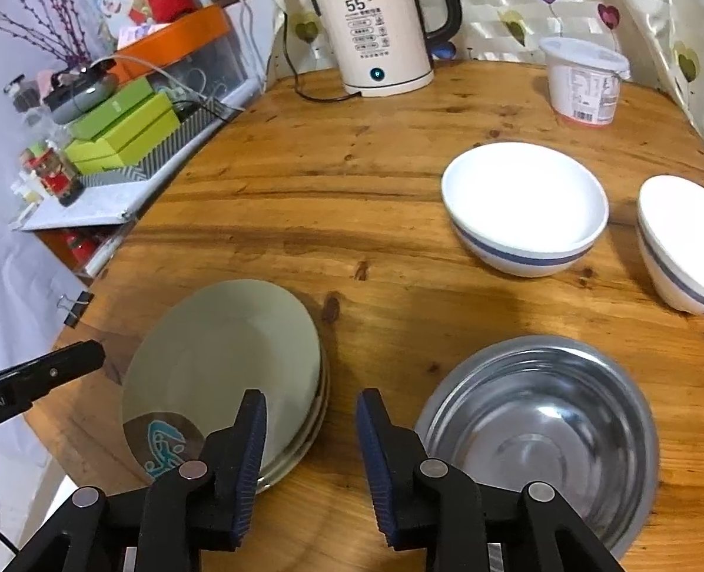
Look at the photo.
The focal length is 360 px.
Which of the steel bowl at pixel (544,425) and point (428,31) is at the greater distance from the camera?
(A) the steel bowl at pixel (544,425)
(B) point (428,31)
(B)
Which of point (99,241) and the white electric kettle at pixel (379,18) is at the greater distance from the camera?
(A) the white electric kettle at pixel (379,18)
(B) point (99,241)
(B)
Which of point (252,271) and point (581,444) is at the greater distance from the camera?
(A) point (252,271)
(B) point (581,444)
(A)
